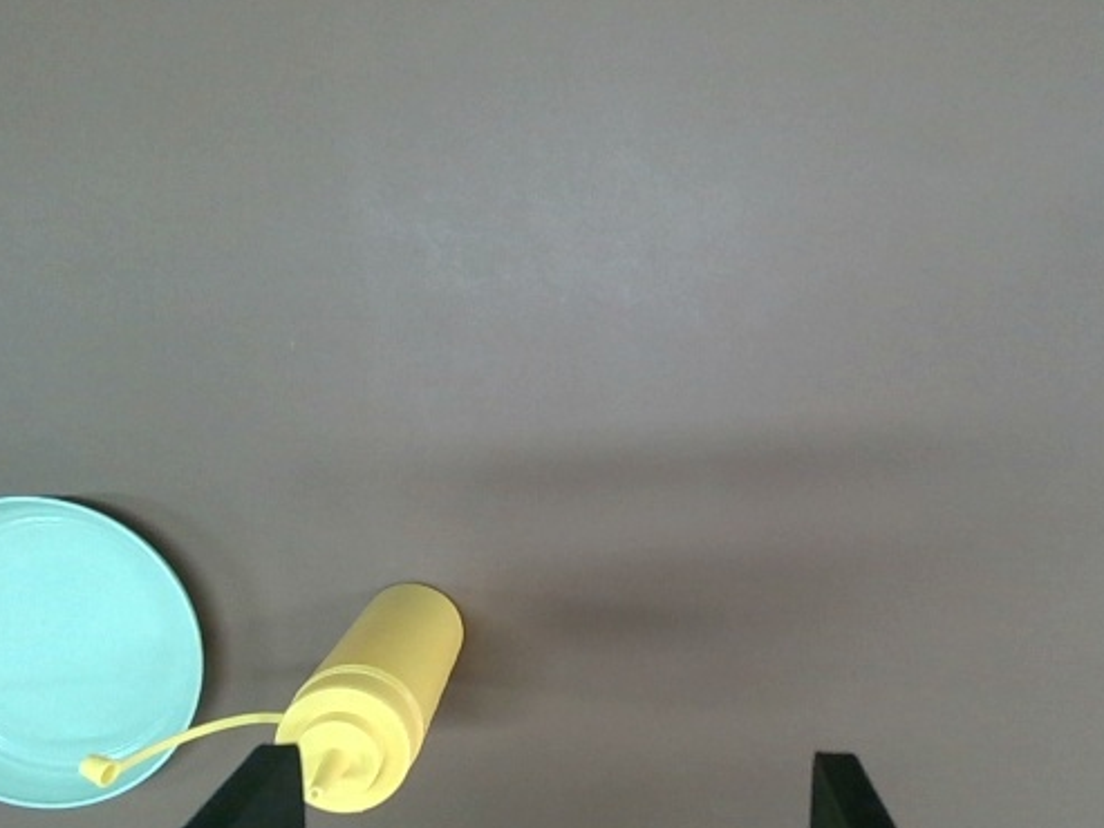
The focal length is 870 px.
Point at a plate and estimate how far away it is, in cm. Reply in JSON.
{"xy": [48, 627], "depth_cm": 53.9}
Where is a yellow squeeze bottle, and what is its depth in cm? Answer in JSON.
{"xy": [357, 719], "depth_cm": 39.0}
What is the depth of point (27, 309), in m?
0.518
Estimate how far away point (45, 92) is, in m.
0.500
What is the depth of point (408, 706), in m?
0.408
